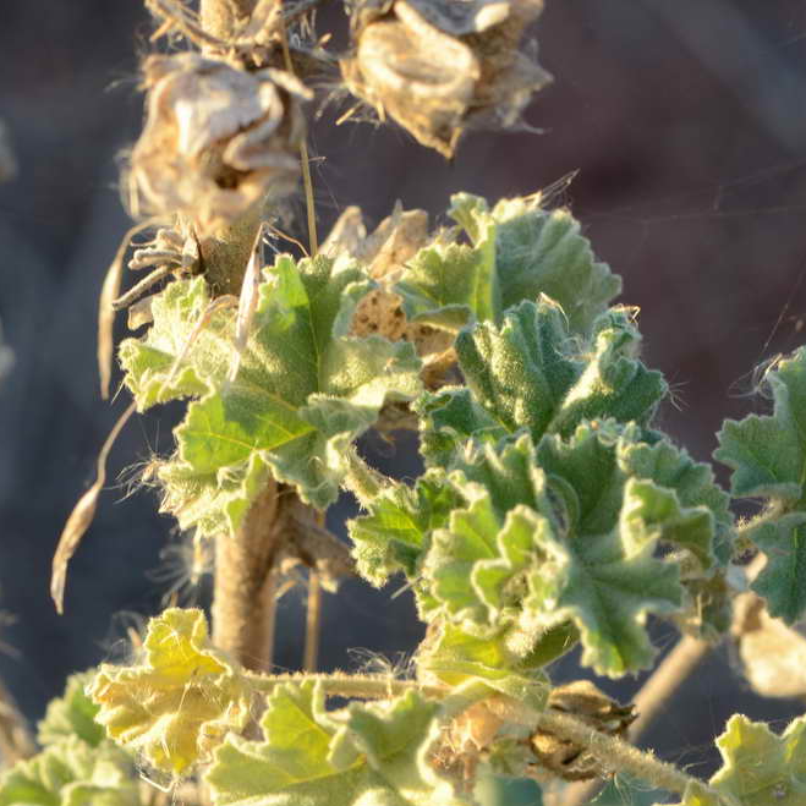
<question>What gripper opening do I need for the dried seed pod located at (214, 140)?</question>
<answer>1.6 cm</answer>
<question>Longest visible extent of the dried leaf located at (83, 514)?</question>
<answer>2.1 cm</answer>
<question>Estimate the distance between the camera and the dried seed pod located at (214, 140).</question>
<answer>16.5 cm</answer>
